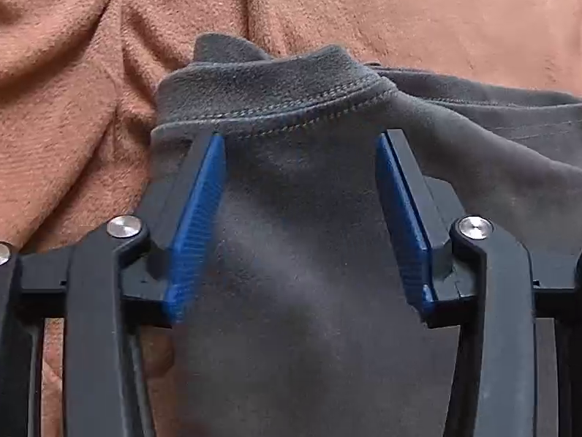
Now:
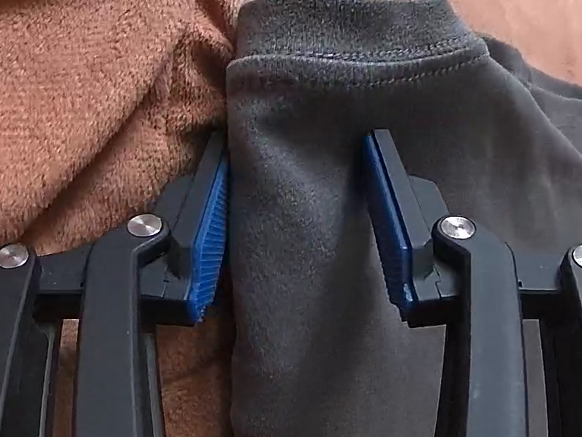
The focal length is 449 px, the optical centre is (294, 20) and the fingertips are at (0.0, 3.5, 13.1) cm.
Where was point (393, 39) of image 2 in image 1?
[282, 93]
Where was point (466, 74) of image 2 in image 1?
[368, 113]
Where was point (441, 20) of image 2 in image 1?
[333, 69]
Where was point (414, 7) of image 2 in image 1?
[301, 63]
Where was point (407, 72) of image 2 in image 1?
[299, 119]
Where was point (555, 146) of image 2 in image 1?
[513, 162]
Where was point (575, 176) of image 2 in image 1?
[548, 186]
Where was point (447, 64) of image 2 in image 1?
[342, 107]
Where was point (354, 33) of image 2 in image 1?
[239, 94]
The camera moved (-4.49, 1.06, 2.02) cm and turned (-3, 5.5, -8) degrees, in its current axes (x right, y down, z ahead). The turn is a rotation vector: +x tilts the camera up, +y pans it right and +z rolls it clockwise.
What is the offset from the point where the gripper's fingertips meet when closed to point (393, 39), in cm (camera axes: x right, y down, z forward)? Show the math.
In image 1: (282, 93)
Lens distortion: small
Without the rotation = (282, 93) rotated by (3, -5.5, 8) degrees = (231, 64)
Parallax in x = 231 - 393 = -162 px
Pixels from centre = 231 - 294 = -63 px
Depth = (focal length * move right - pixels from centre * move ahead) / parallax = (449 * (-4.49) - (-63) * 2.02) / (-162) = (-2016.01 - (-127.26)) / (-162) = -1888.75 / (-162) = 11.7 cm
Right of the camera = (x - centre x) * depth / focal length = (393 - 294) * 11.7 / 449 = 2.6 cm
Down from the camera = (y - centre y) * depth / focal length = (39 - 20) * 11.7 / 449 = 0.5 cm
Offset = (right, down, depth) - fingertips = (2.6, 0.5, 11.7) - (0.0, 3.5, 13.1) = (2.6, -3.0, -1.4) cm
Would the fingertips close on that exact spot? no
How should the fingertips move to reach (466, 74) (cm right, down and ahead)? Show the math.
In image 1: (368, 113)
Lens distortion: small
Without the rotation = (368, 113) rotated by (3, -5.5, 8) degrees = (312, 94)
Parallax in x = 312 - 466 = -154 px
Pixels from centre = 312 - 294 = 18 px
Depth = (focal length * move right - pixels from centre * move ahead) / parallax = (449 * (-4.49) - 18 * 2.02) / (-154) = (-2016.01 - 36.36) / (-154) = -2052.37 / (-154) = 13.3 cm
Right of the camera ~ 5.4 cm
Down from the camera ~ 1.7 cm
Offset = (right, down, depth) - fingertips = (5.4, 1.7, 13.3) - (0.0, 3.5, 13.1) = (5.4, -1.8, 0.2) cm
Would the fingertips close on that exact spot? no
